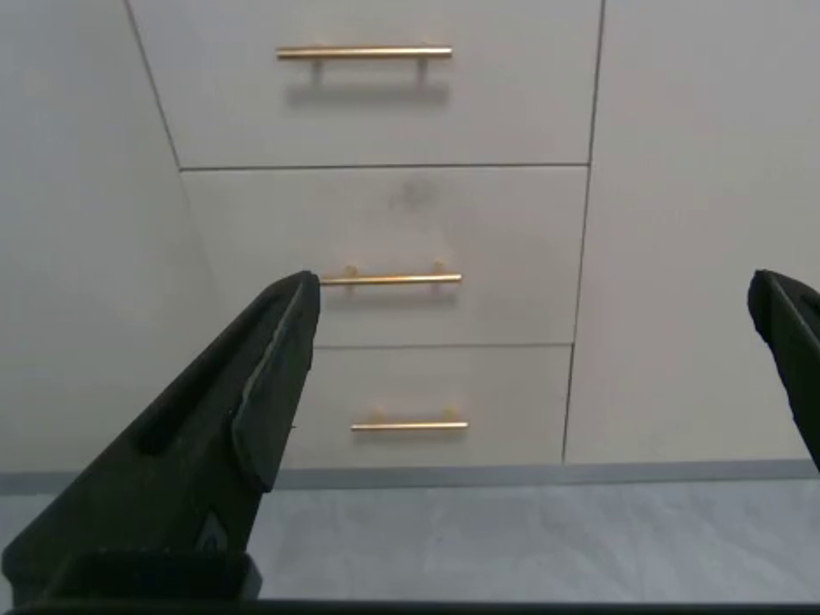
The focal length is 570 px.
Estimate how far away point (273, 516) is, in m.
0.835
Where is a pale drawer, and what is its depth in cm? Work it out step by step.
Pixel: (488, 221)
Endpoints: (210, 259), (578, 254)
Size in pixels = √((578 - 210)² + (259 - 254)²) = 368 px
Actual size ≈ 40.4 cm
Depth = focal length · actual size / size in pixels = 570 · 40.4 / 368 = 62.6 cm
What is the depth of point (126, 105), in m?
0.528
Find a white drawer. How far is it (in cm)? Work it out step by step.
Pixel: (488, 107)
Endpoints: (154, 76), (593, 76)
Size in pixels = 593 - 154 = 439 px
Actual size ≈ 39.7 cm
Depth = focal length · actual size / size in pixels = 570 · 39.7 / 439 = 51.5 cm
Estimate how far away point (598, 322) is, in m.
0.687
